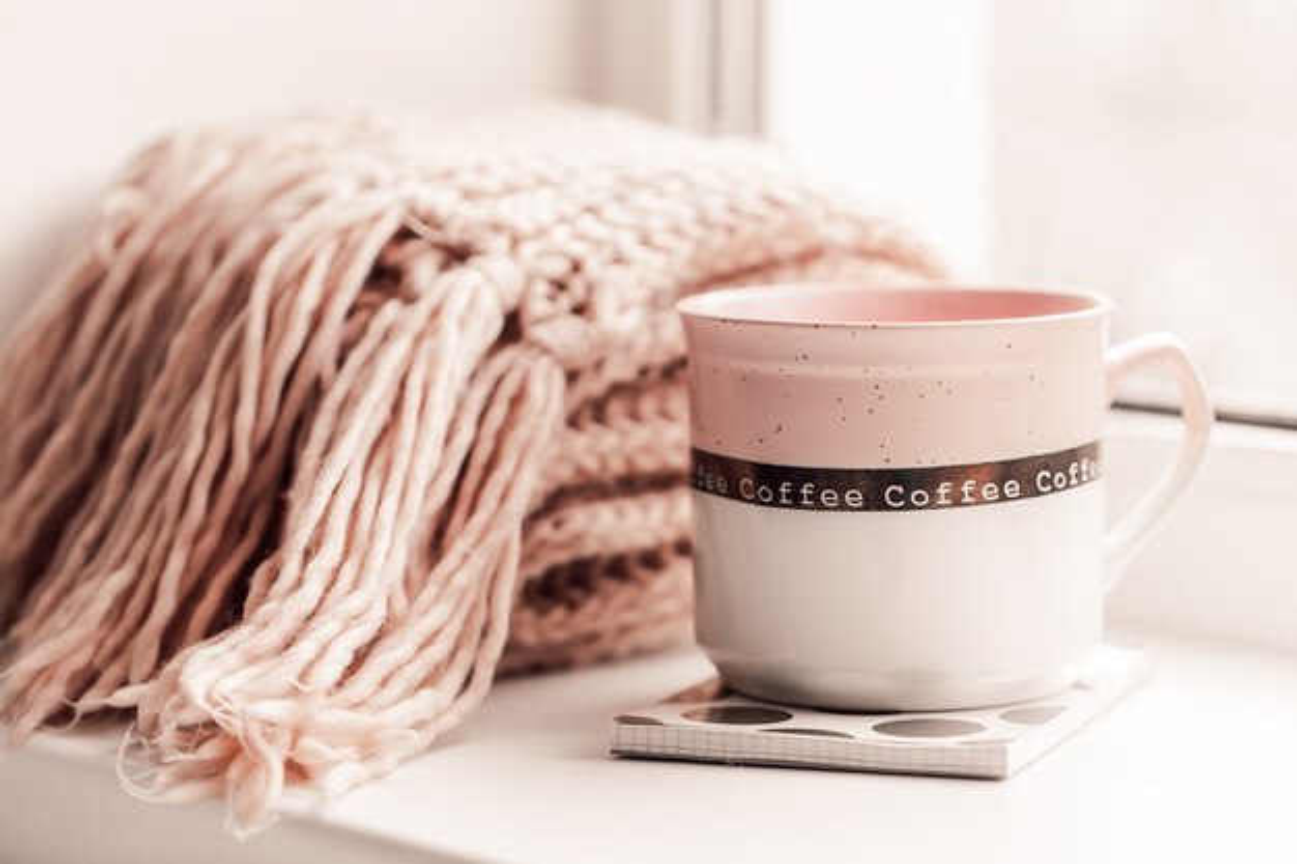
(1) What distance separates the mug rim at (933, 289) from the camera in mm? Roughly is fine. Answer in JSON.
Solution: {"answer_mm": 676}
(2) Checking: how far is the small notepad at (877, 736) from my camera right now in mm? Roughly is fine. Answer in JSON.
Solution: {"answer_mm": 605}
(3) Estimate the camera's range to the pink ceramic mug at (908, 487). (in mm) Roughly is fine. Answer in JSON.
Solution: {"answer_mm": 608}
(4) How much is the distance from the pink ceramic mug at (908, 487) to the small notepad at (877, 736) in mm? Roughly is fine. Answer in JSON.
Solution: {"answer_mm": 51}
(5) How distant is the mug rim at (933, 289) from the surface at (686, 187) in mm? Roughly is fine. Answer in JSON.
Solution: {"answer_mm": 62}
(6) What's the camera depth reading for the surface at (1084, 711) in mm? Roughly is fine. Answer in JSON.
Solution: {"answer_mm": 631}
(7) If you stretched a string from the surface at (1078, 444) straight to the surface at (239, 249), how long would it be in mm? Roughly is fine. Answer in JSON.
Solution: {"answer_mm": 191}
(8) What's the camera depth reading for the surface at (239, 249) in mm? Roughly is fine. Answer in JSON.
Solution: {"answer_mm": 663}
